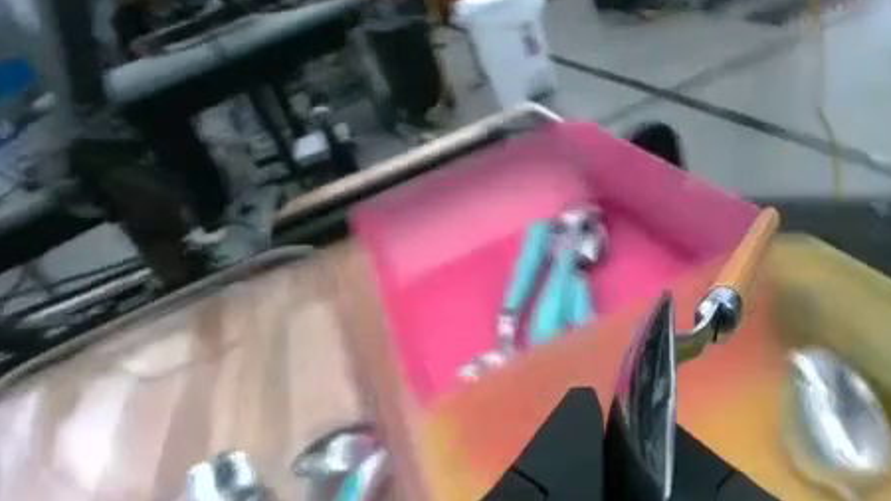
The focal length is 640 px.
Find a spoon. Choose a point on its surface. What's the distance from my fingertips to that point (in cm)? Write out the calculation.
Where the fingertips would meet: pixel (604, 421), depth ≈ 10.9 cm
Spoon: pixel (840, 442), depth ≈ 26.8 cm
Forward = object depth - fingertip depth = 26.8 - 10.9 = 15.9 cm
Right of the fingertips ≈ 11.5 cm
Down from the fingertips ≈ 3.6 cm
Straight-line distance = √(forward² + right² + down²) = √(15.9² + 11.5² + 3.6²) = 20.0 cm
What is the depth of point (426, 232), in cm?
49.9
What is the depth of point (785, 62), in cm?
340.5
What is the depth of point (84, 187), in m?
0.524
